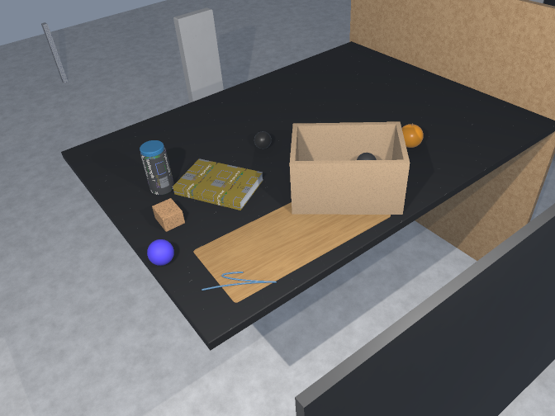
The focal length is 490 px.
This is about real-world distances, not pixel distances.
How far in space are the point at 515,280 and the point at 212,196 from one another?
0.800 metres

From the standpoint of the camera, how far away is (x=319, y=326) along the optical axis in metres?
2.006

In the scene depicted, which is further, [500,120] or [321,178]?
[500,120]

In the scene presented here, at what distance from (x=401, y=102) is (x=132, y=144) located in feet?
3.203

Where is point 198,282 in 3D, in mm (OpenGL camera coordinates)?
(-192, -181, -1193)

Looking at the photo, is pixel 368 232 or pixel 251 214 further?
pixel 251 214

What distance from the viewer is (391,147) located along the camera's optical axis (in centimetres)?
142.2

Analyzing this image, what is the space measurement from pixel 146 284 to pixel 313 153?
1.164m

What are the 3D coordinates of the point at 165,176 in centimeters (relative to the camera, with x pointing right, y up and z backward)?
(-32.6, 9.2, -142.9)

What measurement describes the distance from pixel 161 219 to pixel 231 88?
839mm

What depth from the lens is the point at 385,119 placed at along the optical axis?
67.98 inches

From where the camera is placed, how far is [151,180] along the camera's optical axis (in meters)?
1.428

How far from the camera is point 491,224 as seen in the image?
2068 millimetres

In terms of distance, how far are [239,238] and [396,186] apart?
0.433 meters

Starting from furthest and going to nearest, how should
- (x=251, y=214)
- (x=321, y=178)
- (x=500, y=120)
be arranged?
(x=500, y=120)
(x=251, y=214)
(x=321, y=178)

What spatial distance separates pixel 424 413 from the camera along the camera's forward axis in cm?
108.5

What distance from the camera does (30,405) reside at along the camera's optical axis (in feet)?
5.932

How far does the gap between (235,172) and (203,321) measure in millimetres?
529

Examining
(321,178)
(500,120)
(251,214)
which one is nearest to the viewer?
(321,178)

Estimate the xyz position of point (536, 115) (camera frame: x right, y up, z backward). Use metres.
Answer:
(0.882, 0.317, -1.689)

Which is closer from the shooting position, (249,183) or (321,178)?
(321,178)

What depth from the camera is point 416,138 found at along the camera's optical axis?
60.47 inches

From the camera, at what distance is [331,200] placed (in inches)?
52.19
